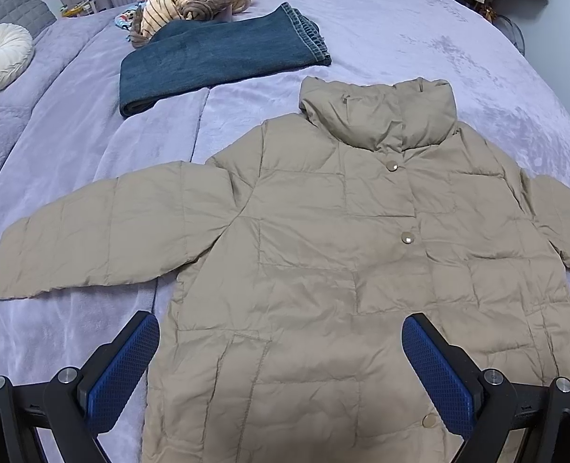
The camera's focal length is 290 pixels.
distance from camera to the spot at column 116, row 316 - 0.29 meters
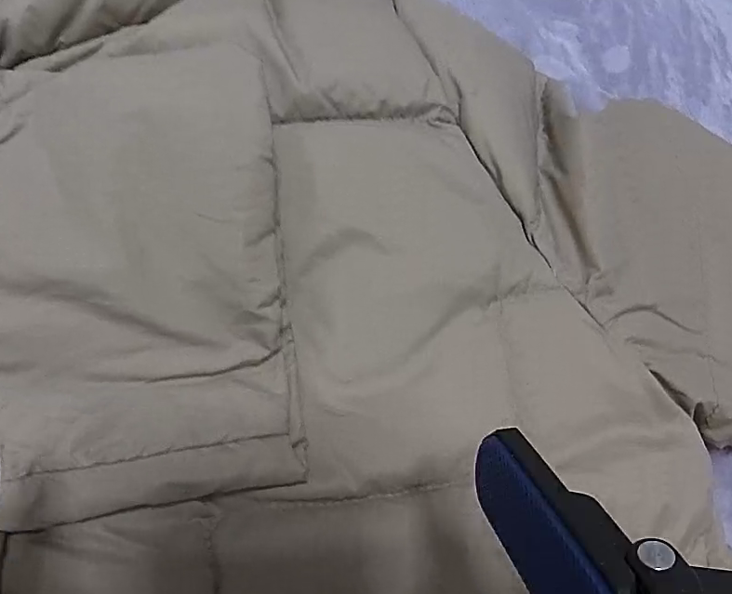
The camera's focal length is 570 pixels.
distance from camera to the spot at column 584, row 6 - 0.31 meters
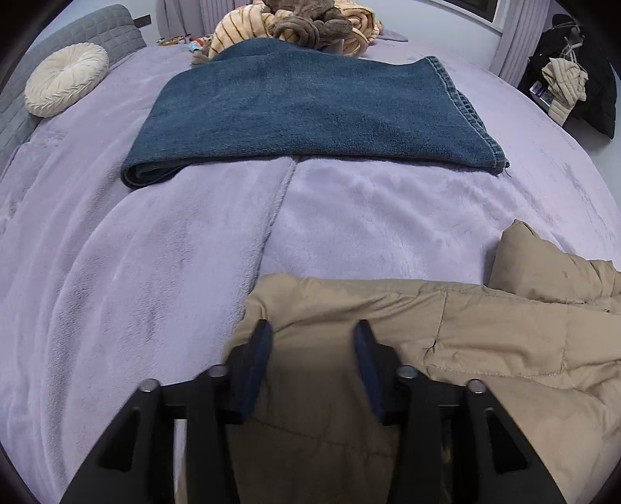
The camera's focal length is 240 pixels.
distance from camera to the spot at column 123, row 300 - 0.12 meters
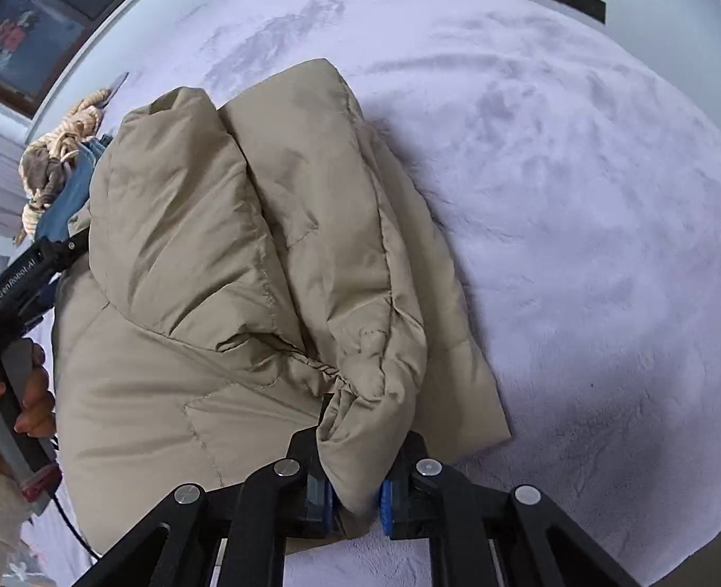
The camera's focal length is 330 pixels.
distance from camera to the spot at column 369, row 216 - 0.11 meters
